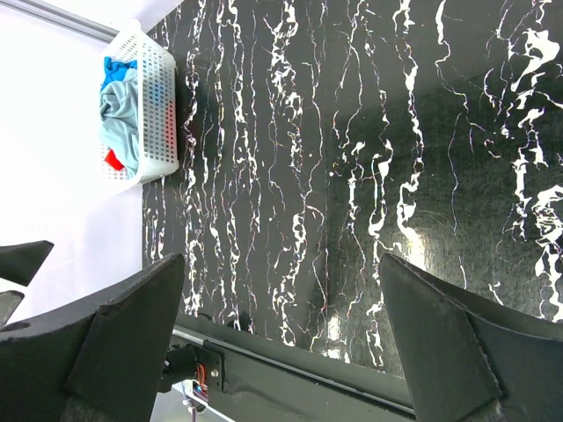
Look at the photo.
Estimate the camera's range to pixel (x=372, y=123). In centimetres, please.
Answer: It's about 44.2 cm away.
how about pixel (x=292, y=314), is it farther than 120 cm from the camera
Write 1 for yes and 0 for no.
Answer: 0
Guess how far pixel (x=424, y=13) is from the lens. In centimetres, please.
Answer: I'd say 39.9 cm.
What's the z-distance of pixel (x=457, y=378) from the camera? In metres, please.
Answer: 0.083 m or so.
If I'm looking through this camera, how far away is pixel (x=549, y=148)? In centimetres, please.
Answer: Around 31.5 cm.
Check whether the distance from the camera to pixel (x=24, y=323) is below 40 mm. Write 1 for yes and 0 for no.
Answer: 0
